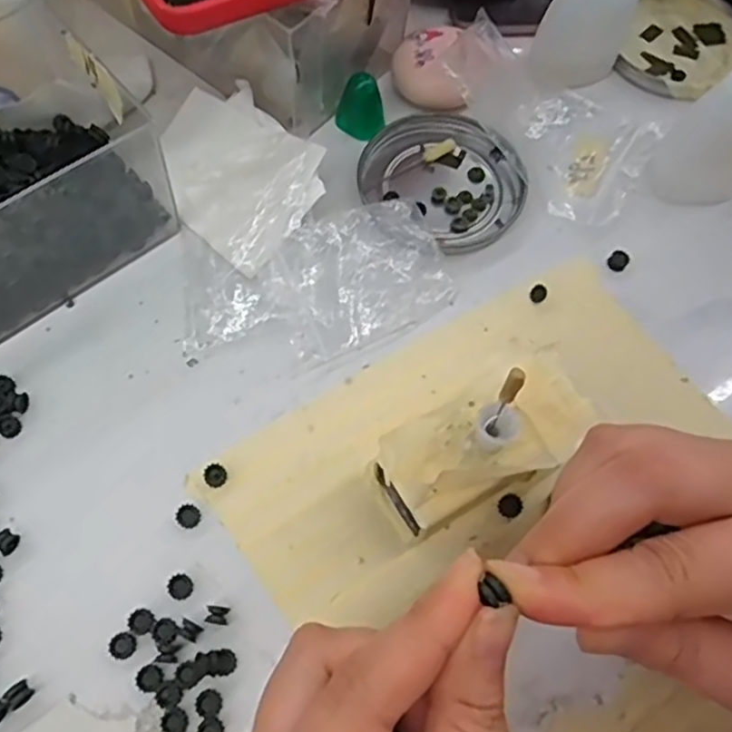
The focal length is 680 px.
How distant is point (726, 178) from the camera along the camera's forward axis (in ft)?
1.07

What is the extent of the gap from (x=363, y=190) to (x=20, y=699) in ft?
0.82

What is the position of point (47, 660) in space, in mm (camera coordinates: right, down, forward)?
(-113, 104, 240)

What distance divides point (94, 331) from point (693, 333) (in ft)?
0.87

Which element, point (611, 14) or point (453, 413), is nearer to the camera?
point (453, 413)

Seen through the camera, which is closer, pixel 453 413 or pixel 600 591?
pixel 600 591

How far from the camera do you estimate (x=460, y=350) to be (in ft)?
0.98

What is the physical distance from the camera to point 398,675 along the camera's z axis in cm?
15.9

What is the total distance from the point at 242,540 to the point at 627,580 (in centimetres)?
14.3

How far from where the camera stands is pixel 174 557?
10.09 inches

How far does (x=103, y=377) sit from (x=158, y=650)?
0.11 m

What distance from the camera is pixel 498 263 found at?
315 mm

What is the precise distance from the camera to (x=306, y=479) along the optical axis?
0.894 feet

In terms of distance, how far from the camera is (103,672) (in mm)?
240

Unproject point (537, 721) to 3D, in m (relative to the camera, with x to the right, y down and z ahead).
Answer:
(0.059, 0.123, 0.244)

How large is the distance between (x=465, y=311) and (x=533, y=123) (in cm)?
11.4

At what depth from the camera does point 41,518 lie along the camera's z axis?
0.849 feet

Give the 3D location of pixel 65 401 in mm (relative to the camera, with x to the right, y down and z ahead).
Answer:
(-125, 15, 278)

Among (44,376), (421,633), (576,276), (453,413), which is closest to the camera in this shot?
(421,633)

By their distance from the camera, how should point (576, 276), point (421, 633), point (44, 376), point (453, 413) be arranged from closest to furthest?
point (421, 633) → point (453, 413) → point (44, 376) → point (576, 276)

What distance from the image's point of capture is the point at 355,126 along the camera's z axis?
33.8 cm

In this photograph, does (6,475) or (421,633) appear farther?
(6,475)

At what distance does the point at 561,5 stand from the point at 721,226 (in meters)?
0.13
